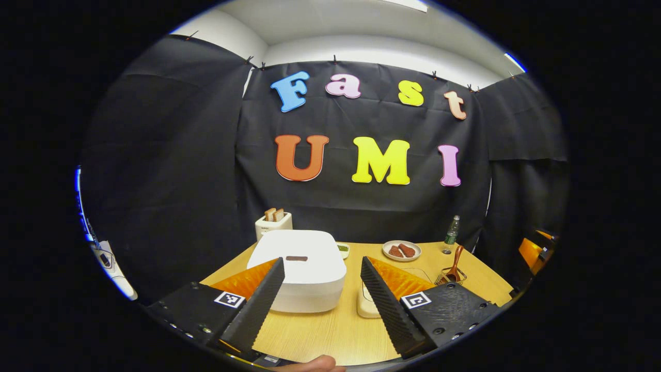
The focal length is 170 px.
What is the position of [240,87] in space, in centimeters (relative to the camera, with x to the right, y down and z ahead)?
(-59.1, -76.9, 77.5)

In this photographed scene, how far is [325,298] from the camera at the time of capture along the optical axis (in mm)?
286

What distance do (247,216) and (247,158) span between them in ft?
1.325

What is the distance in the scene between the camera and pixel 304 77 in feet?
2.804

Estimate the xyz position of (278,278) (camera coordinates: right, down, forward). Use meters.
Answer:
(-0.044, 0.087, 0.118)

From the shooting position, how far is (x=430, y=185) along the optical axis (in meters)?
0.831

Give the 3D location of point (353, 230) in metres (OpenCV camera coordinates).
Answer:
(0.140, 0.270, 0.916)

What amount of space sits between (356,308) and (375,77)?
1.351 m

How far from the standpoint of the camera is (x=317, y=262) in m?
0.330

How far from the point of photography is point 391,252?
0.668 m

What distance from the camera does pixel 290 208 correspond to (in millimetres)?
913

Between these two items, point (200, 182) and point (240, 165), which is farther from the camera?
point (240, 165)

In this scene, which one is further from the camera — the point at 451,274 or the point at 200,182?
the point at 200,182

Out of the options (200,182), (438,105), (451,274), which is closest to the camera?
(451,274)

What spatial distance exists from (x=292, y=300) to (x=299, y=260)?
0.375 feet

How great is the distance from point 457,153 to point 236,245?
60.42 inches

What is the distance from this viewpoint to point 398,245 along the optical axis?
72.7cm

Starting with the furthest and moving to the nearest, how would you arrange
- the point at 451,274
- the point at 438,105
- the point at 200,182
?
the point at 438,105 → the point at 200,182 → the point at 451,274

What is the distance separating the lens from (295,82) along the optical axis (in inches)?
34.09

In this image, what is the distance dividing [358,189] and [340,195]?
10.8 cm

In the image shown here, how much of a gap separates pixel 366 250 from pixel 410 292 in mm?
709

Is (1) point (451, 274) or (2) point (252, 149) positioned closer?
(1) point (451, 274)

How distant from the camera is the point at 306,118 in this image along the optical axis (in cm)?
88.7
